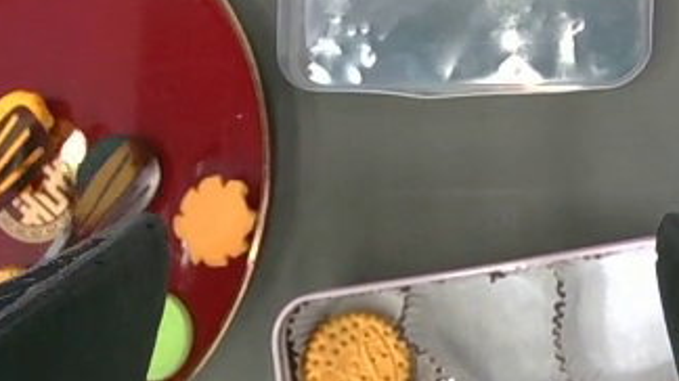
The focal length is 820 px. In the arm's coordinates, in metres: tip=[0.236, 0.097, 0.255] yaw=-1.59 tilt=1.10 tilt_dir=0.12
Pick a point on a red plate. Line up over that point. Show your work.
Red plate: pixel (66, 3)
Where the gripper would land: (545, 265)
Gap right in the picture: about -0.274 m
Gap up in the picture: about 0.150 m
Picture right, in the arm's axes = (cos(yaw), sin(yaw)) = (cos(-1.59), sin(-1.59)) = (-0.019, -1.000)
Picture up, in the arm's axes = (-sin(yaw), cos(yaw)) = (1.000, -0.019)
Move = gap right * picture right + gap up * picture up = -0.274 * (-0.019, -1.000) + 0.150 * (1.000, -0.019) = (0.155, 0.271) m
Target = tip + move = (0.236, 0.097) + (0.155, 0.271) = (0.391, 0.368) m
Distance to move = sqrt(0.155^2 + 0.271^2) = 0.312 m
Already lined up (within 0.02 m)? 0.312 >= 0.02, so no
